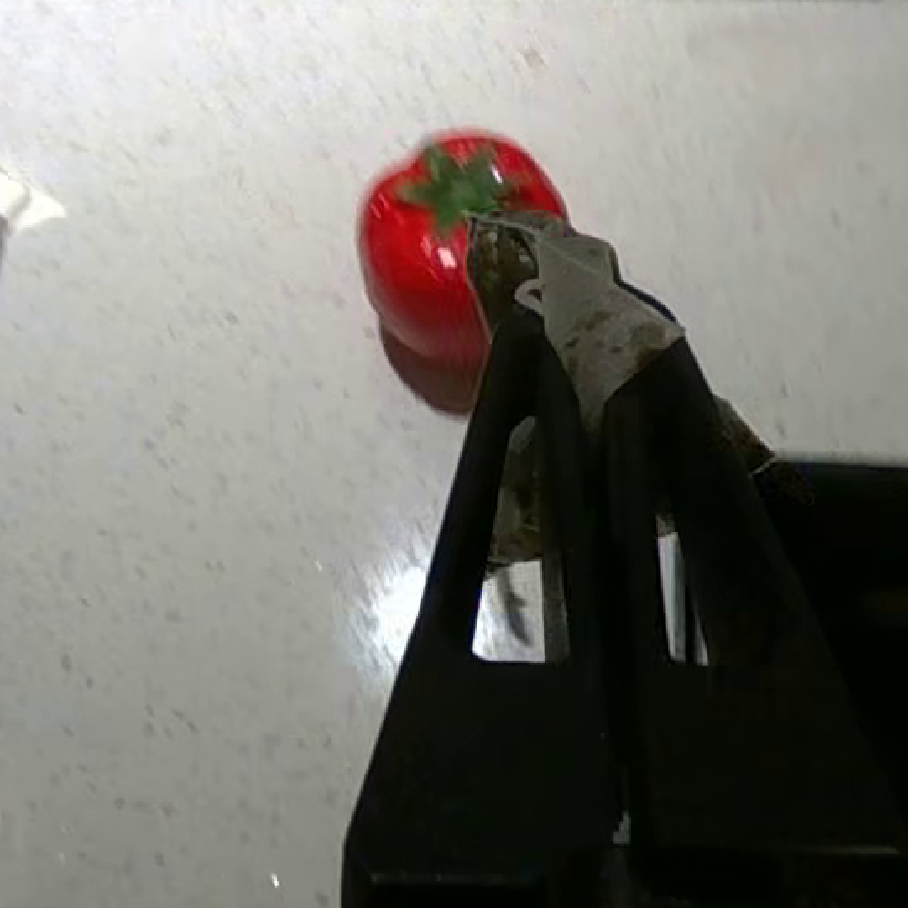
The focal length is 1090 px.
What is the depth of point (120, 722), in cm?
35.1
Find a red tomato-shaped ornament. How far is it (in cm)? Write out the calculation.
Position in the image: (465, 175)
Edges: (391, 333), (504, 139)
Span in pixels = √((504 − 391)² + (333 − 139)²) = 225 px
Actual span ≈ 7.7 cm
Depth = focal length × actual span / span in pixels = 1090 × 7.7 / 225 = 37.3 cm
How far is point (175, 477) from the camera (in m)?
0.391
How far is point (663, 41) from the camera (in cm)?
47.6
